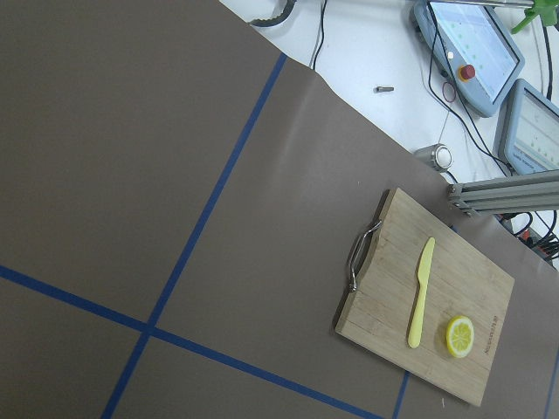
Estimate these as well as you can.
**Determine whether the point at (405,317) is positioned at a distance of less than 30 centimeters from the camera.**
No

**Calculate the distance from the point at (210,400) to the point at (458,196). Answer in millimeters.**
498 millimeters

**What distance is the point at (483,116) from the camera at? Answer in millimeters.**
906 millimeters

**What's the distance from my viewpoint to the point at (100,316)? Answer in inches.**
17.0 inches

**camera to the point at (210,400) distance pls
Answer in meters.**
0.482 meters

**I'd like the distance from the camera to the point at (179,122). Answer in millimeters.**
486 millimeters

